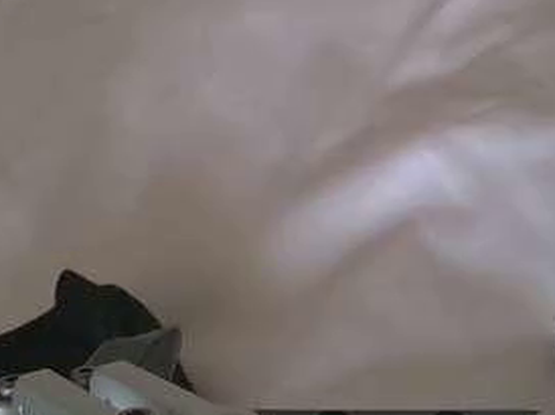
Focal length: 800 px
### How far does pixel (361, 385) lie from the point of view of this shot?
Pixel (361, 385) sits about 23.3 centimeters away.

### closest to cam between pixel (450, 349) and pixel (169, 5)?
Pixel (450, 349) is nearer.

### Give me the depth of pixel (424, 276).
24.7 centimeters, roughly.

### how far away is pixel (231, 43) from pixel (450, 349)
Estimated: 20.2 centimeters.

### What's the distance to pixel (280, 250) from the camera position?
Estimated at 28.6 centimeters.

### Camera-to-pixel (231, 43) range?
Around 37.3 centimeters.

